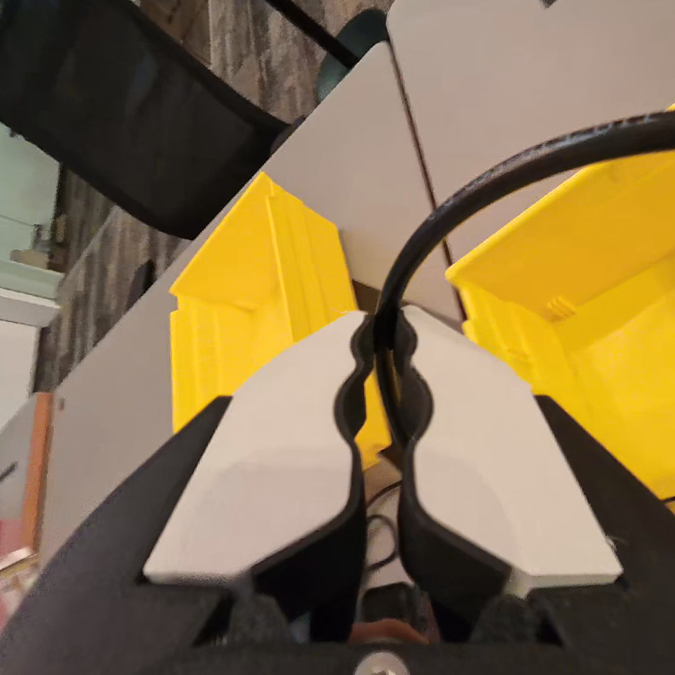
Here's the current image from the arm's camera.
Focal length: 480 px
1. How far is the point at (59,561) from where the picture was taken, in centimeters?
The depth is 7 centimeters.
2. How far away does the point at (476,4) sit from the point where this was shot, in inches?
17 inches or so.
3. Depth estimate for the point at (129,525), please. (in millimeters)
72 millimeters or so.
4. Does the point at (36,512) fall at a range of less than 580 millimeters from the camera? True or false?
false
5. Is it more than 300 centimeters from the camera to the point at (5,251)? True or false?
true
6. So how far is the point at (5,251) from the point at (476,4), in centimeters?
Straight line: 539 centimeters.
